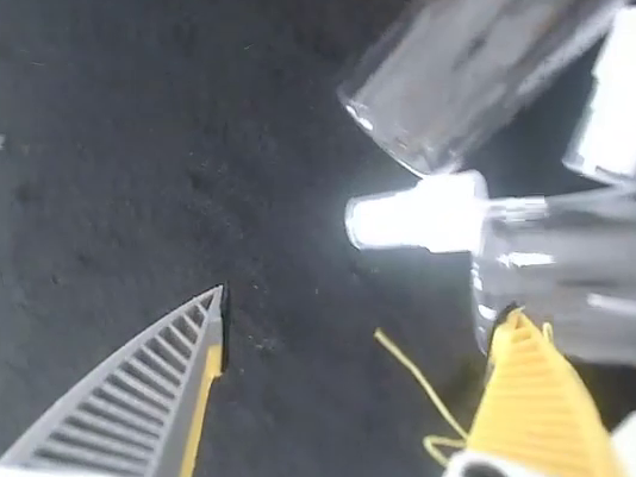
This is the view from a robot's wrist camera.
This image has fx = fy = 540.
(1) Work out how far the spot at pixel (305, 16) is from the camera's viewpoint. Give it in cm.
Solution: ~20.7 centimeters.
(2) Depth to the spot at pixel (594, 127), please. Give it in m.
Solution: ~0.155 meters.
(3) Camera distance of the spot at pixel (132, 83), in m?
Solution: ~0.264 meters.
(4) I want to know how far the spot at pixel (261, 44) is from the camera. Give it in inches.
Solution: ~8.6 inches.
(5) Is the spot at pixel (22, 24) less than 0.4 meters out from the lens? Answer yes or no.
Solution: Yes.
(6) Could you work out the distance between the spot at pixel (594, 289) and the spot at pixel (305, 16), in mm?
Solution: ~139 millimeters.
